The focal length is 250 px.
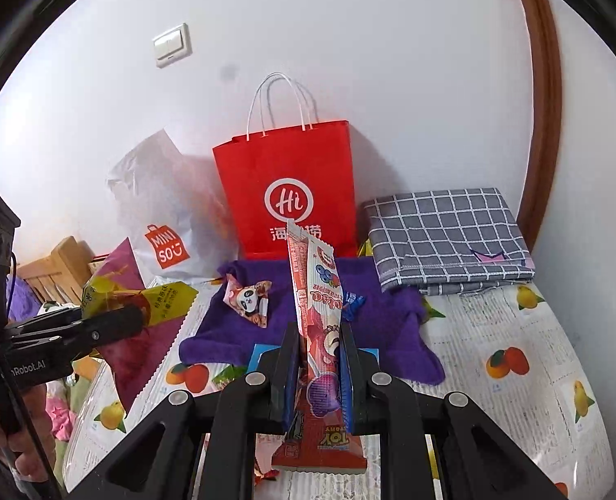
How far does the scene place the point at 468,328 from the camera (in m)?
0.326

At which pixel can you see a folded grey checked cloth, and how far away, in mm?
(448, 237), 440 mm

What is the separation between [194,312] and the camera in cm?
44.7

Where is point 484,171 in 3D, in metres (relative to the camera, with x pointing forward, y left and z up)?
(0.456, -0.401, 0.188)

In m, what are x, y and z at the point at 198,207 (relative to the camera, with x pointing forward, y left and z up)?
(0.447, 0.208, 0.083)

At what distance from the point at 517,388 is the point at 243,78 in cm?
68.8

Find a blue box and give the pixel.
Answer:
(258,354)

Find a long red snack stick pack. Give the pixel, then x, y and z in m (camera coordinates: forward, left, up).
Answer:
(313, 315), at (0.105, -0.002, -0.028)

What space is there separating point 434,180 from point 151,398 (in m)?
0.684

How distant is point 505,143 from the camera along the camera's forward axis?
0.406 meters

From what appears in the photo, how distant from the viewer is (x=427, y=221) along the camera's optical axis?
1.562ft

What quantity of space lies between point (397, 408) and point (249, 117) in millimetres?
513

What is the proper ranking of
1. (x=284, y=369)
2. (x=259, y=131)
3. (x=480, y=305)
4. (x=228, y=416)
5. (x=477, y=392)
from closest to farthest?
1. (x=228, y=416)
2. (x=284, y=369)
3. (x=477, y=392)
4. (x=480, y=305)
5. (x=259, y=131)

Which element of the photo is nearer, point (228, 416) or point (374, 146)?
point (228, 416)

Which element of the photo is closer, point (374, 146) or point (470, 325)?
point (470, 325)

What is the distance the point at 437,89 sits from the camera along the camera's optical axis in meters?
0.375

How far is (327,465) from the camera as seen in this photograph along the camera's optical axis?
0.067 m

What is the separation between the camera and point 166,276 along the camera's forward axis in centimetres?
50.9

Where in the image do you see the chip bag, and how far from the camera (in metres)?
(136, 356), 0.129 metres

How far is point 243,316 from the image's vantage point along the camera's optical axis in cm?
40.3

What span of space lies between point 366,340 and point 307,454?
0.291 meters
